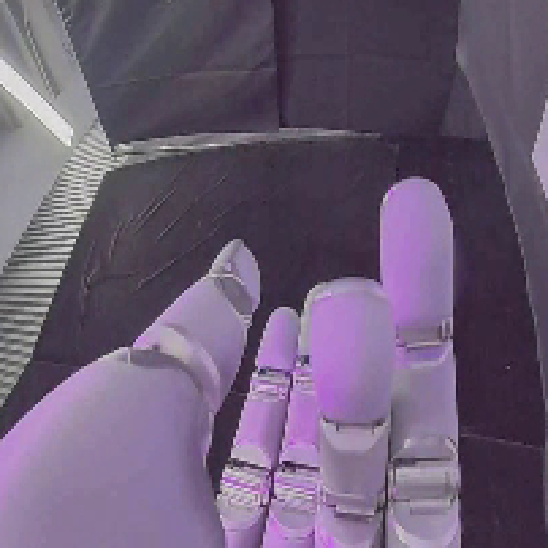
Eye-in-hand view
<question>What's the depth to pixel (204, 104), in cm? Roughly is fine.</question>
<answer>134 centimeters</answer>
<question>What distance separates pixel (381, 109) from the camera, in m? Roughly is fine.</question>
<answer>1.35 meters</answer>
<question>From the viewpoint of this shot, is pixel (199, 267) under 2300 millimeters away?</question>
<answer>Yes</answer>
